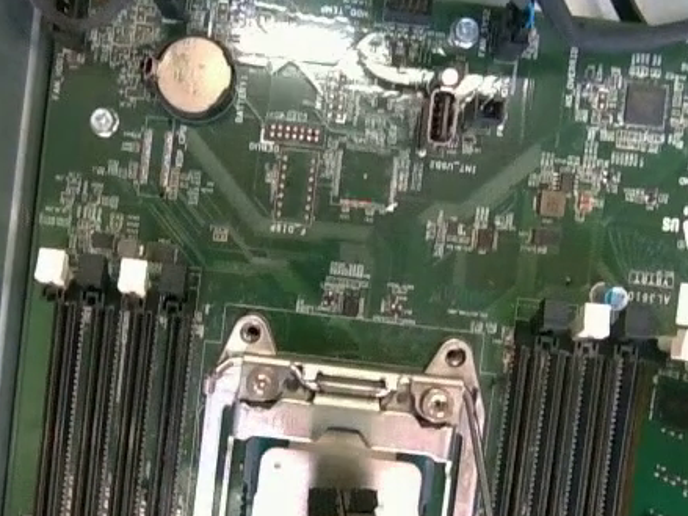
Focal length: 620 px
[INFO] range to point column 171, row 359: 164mm
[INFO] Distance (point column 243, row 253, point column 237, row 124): 35mm
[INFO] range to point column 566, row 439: 170mm
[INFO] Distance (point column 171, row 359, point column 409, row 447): 67mm
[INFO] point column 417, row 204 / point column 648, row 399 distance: 79mm
